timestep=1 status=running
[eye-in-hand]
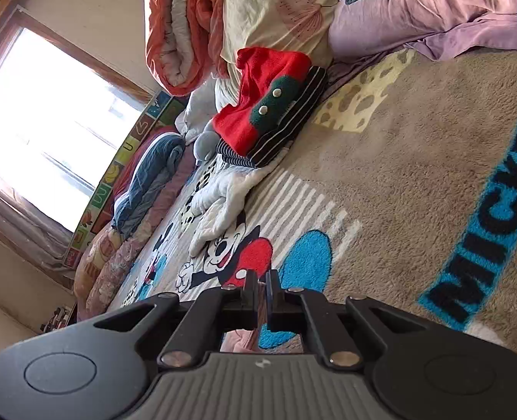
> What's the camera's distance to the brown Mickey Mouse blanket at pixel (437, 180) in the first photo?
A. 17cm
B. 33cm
A
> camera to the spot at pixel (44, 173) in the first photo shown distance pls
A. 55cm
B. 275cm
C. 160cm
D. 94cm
C
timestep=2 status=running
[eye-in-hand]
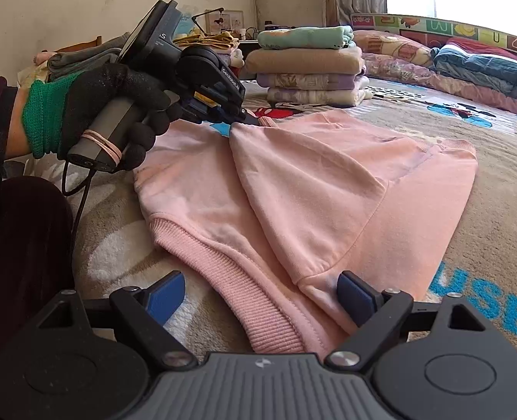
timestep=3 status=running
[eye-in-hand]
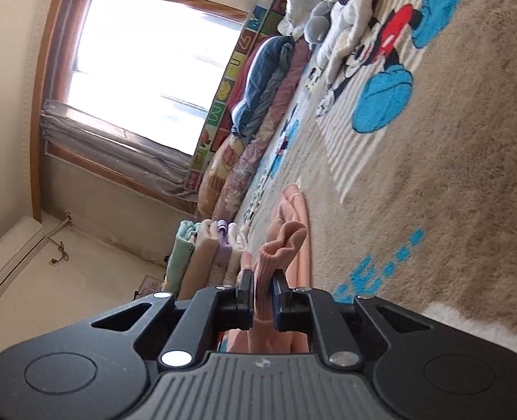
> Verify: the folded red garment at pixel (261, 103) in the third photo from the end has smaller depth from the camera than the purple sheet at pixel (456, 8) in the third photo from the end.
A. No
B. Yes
A
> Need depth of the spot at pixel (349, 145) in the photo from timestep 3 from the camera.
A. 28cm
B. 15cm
A
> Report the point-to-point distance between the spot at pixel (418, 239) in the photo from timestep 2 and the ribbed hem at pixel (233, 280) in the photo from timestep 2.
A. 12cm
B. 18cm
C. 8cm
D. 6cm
A
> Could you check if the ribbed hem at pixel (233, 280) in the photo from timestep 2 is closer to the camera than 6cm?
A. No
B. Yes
A
